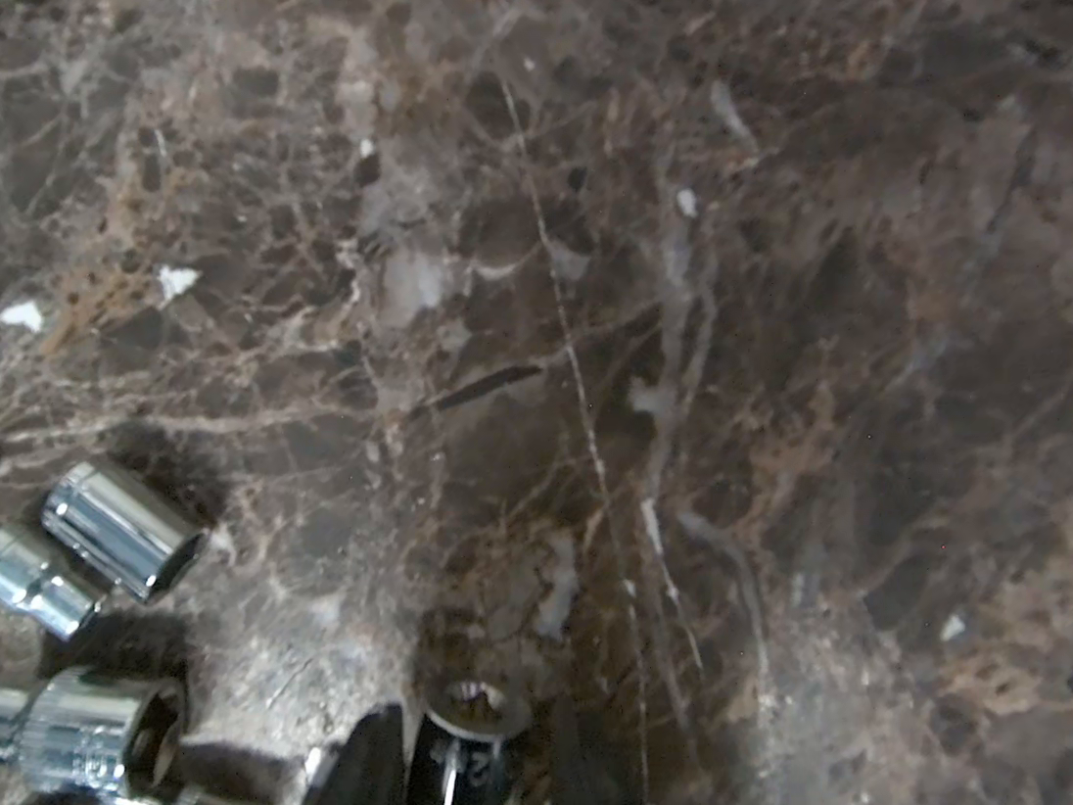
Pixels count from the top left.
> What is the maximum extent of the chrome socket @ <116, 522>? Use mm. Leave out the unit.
22
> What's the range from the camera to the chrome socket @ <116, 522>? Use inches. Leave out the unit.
3.9
